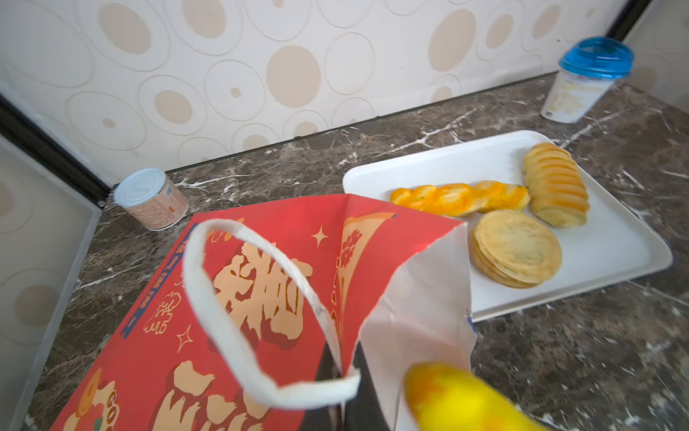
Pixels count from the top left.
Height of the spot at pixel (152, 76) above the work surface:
14.6 centimetres
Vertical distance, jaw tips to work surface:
20.7 centimetres
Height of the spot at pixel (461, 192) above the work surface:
3.3 centimetres
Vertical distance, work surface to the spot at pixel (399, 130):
0.0 centimetres
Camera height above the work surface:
31.2 centimetres
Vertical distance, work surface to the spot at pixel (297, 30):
16.3 centimetres
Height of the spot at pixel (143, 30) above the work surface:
20.2 centimetres
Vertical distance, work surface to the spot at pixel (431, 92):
0.0 centimetres
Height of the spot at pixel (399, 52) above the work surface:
9.7 centimetres
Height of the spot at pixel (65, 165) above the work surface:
5.8 centimetres
